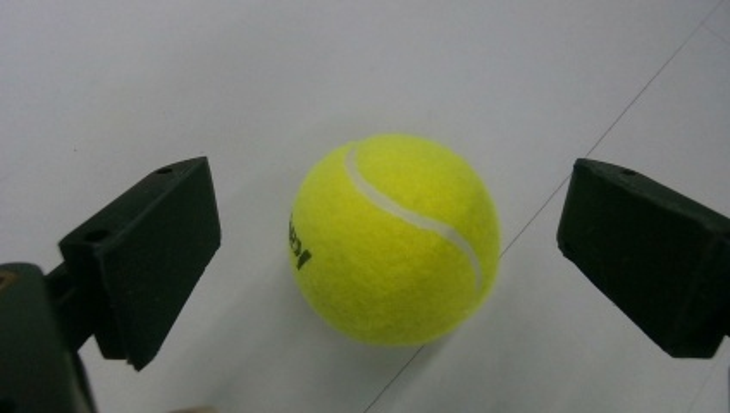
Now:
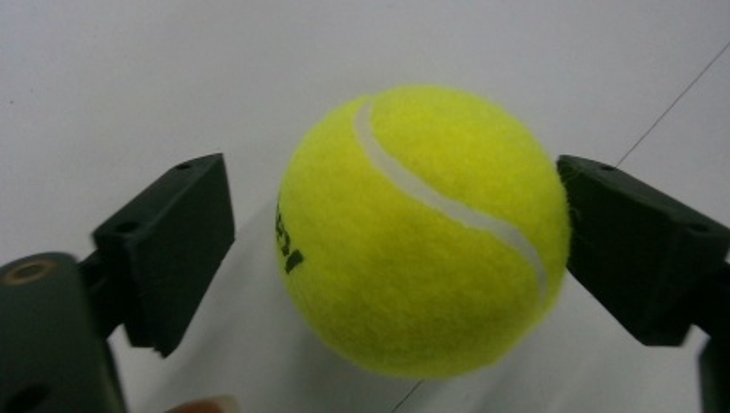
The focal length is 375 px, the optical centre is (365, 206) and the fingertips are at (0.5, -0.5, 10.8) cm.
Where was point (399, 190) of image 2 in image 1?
[374, 205]
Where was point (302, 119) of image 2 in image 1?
[304, 158]
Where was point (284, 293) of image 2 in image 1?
[296, 285]
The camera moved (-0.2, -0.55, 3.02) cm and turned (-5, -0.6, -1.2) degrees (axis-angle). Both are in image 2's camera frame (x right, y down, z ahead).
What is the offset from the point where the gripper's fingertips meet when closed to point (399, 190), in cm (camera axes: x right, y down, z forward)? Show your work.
Match in image 1: (374, 205)
Lens distortion: small
With the camera's turn undone = (374, 205) rotated by (5, 0.6, 1.2) degrees = (378, 172)
Disparity in x = 378 − 399 = -21 px
Pixels from centre = 378 − 365 = 13 px
Depth = (focal length × move right − pixels from centre × move ahead) ÷ disparity = (375 × (-0.2) − 13 × 3.02) ÷ (-21) = (-75 − 39.26) ÷ (-21) = -114.26 ÷ (-21) = 5.4 cm
Right of the camera = (x − centre x) × depth ÷ focal length = (399 − 365) × 5.4 ÷ 375 = 0.5 cm
Down from the camera = (y − centre y) × depth ÷ focal length = (190 − 206) × 5.4 ÷ 375 = -0.2 cm
From the fingertips = (right, down, depth) − fingertips = (0.5, -0.2, 5.4) − (0.5, -0.5, 10.8) = (0.0, 0.3, -5.4) cm
Is that point where the fingertips would close? no
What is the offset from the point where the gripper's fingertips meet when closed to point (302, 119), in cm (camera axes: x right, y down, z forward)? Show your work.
Match in image 1: (304, 158)
Lens distortion: small
With the camera's turn undone = (304, 158) rotated by (5, 0.6, 1.2) degrees = (309, 123)
Disparity in x = 309 − 302 = 7 px, too small to triangulate
Depth by eye ≈ 12.5 cm
Right of the camera = (x − centre x) × depth ÷ focal length = (302 − 365) × 12.5 ÷ 375 = -2.1 cm
Down from the camera = (y − centre y) × depth ÷ focal length = (119 − 206) × 12.5 ÷ 375 = -2.9 cm
From the fingertips = (right, down, depth) − fingertips = (-2.1, -2.9, 12.5) − (0.5, -0.5, 10.8) = (-2.6, -2.4, 1.7) cm
Is that point where the fingertips would close? no
